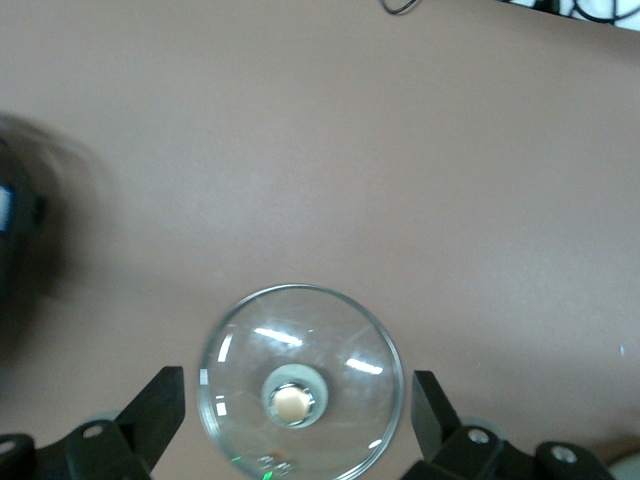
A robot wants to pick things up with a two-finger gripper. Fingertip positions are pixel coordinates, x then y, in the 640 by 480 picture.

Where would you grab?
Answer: [[261, 374], [333, 409]]

